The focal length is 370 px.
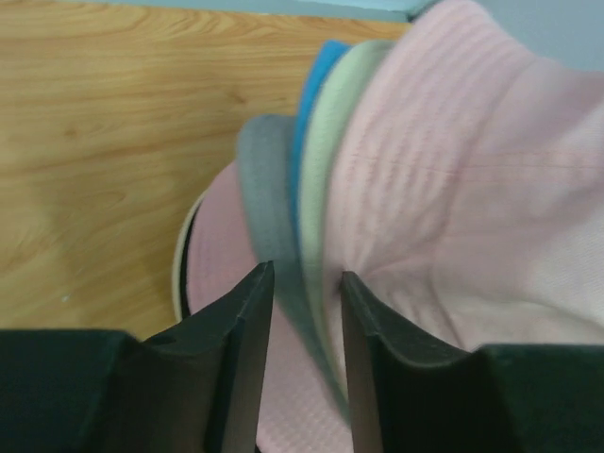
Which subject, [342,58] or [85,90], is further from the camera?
[85,90]

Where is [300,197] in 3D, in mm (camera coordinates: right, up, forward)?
(-3, 12, 143)

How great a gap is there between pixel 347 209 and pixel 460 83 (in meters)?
0.086

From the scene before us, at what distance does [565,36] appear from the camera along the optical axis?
0.526 m

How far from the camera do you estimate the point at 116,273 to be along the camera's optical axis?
0.834 ft

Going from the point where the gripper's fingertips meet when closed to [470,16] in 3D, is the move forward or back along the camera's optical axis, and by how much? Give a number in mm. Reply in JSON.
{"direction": "forward", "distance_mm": 27}

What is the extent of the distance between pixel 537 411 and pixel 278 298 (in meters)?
0.128

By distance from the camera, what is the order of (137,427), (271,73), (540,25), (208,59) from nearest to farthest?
1. (137,427)
2. (208,59)
3. (271,73)
4. (540,25)

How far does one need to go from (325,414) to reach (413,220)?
9.7 centimetres

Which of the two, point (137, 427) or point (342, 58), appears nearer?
point (137, 427)

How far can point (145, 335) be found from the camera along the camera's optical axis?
25.9cm

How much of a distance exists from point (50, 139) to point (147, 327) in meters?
0.144

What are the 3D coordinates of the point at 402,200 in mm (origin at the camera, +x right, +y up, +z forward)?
(42, 13, 162)

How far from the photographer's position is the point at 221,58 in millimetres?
346

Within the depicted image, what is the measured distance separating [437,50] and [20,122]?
25.5 centimetres

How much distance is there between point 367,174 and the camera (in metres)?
0.155

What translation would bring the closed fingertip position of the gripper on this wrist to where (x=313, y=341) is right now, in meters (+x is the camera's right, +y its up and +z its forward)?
(0.003, -0.028, 0.004)

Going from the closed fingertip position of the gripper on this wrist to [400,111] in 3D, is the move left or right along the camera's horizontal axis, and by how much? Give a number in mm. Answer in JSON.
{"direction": "right", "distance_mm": 42}

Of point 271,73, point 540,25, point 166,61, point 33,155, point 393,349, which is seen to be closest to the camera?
point 393,349

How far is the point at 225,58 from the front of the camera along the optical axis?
34.9 cm

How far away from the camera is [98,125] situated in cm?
26.5

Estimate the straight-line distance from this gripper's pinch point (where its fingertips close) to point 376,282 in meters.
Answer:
0.032

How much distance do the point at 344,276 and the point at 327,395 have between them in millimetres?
65

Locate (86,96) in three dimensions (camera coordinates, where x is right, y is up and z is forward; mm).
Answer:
(-160, 96, 263)

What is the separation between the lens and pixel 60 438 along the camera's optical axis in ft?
0.099

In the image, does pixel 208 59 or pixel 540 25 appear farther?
pixel 540 25

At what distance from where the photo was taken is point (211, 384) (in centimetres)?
6.4
